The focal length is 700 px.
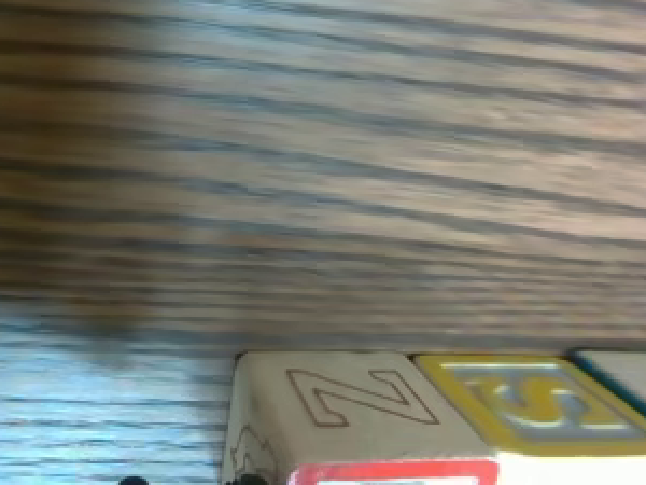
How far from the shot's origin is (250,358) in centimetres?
11.3

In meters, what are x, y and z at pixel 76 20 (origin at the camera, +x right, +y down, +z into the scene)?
(-0.033, -0.030, 0.090)

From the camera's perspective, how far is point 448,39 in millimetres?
108

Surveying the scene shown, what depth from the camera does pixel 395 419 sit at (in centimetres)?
10.2

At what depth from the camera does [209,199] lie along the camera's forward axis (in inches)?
4.10

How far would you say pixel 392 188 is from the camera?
11.3cm

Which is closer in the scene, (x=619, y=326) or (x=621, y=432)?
(x=621, y=432)

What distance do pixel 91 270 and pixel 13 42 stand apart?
0.034m

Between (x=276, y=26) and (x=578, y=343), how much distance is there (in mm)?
79

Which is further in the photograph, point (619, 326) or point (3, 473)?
point (619, 326)

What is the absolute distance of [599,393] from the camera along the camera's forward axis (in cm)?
12.1

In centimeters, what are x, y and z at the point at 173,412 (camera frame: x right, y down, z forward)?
(-2.5, 2.8, 11.4)

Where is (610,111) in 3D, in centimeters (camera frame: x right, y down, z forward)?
(4.4, -2.0, 12.1)

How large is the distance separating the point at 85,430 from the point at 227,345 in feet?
0.090

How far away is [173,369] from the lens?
0.111 meters

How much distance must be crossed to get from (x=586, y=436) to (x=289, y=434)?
0.142 ft

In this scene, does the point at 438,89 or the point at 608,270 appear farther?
the point at 608,270

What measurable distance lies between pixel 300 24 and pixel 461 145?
1.27 inches

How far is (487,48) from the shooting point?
11.1cm

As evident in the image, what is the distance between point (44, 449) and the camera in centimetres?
10.8
